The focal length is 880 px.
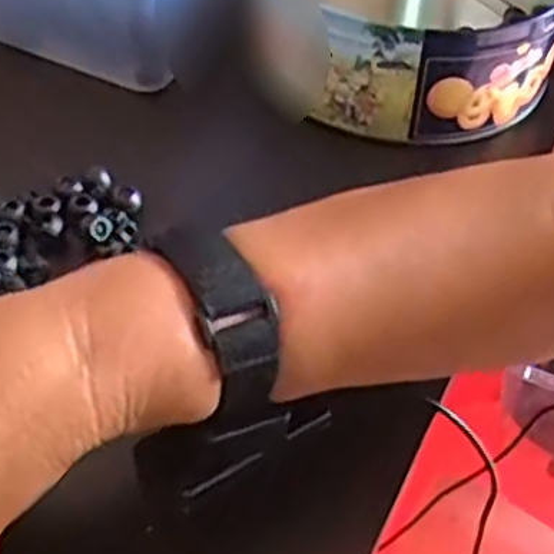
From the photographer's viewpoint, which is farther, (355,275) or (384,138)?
(384,138)

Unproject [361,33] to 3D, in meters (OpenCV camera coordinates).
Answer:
(0.044, -0.128, 0.457)

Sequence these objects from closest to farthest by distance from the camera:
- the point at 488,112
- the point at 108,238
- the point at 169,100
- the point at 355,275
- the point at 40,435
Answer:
the point at 40,435
the point at 355,275
the point at 108,238
the point at 488,112
the point at 169,100

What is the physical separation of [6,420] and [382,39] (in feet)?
0.935

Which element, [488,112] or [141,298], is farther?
[488,112]

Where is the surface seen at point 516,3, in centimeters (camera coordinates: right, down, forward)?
(16.5, -18.9, 59.2)

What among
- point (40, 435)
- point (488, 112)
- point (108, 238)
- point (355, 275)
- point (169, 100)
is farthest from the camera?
point (169, 100)

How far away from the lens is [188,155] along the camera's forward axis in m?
0.566

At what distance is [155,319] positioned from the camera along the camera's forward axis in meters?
0.284

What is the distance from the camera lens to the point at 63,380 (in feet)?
0.903

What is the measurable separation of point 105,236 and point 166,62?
13.5cm

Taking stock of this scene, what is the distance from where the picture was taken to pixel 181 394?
287 mm

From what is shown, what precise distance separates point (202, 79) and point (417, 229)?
0.260 meters

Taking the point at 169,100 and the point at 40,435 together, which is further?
the point at 169,100

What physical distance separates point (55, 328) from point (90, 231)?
0.162m

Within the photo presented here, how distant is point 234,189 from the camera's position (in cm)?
57.0

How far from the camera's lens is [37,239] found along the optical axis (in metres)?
0.441

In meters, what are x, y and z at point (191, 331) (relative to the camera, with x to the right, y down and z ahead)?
(-0.027, 0.017, 0.285)

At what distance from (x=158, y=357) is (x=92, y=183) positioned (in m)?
0.201

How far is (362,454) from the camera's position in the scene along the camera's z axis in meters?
0.388

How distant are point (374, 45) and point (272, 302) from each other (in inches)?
8.46

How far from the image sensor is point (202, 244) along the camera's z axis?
592 mm

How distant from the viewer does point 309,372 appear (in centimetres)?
31.1
